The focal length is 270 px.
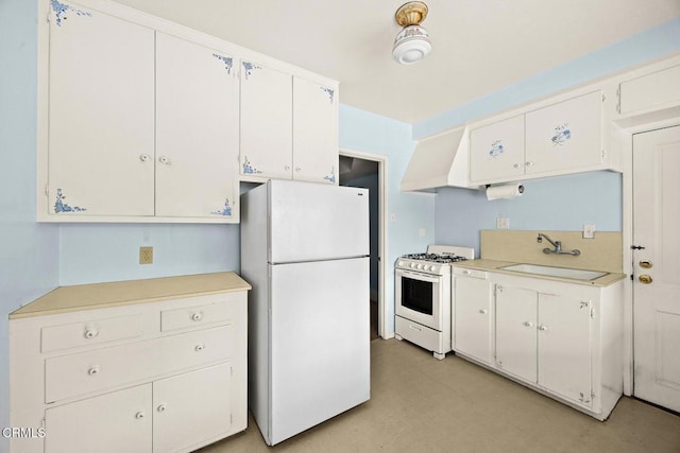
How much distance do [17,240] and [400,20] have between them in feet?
7.58

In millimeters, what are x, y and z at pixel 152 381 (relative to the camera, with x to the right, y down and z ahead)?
(-987, 816, 1440)

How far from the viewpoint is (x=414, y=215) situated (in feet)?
11.4

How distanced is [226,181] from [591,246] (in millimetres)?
2964

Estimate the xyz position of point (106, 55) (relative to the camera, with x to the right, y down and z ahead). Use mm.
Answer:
(-1334, -979, 1566)

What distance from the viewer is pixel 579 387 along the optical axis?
1913mm

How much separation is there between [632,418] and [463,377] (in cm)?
106

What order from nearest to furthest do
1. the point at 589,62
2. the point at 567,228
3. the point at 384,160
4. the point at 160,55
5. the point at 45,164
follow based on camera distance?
the point at 45,164, the point at 160,55, the point at 589,62, the point at 567,228, the point at 384,160

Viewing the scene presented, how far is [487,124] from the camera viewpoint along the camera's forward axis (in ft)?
8.96

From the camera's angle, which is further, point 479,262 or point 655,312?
point 479,262

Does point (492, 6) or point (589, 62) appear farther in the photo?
point (589, 62)

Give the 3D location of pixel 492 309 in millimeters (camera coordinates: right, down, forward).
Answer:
(1359, 738, 2439)

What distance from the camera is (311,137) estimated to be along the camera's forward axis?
7.48 feet

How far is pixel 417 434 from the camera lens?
69.3 inches

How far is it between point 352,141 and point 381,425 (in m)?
2.52

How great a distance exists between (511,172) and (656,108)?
918 millimetres

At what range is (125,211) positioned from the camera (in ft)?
5.33

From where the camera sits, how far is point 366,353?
6.52 ft

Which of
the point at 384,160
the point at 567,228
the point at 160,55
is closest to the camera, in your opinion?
the point at 160,55

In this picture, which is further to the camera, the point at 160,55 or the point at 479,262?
the point at 479,262

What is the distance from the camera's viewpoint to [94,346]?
1317 mm

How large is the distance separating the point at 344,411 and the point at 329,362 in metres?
0.42

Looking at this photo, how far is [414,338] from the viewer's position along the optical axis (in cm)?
301
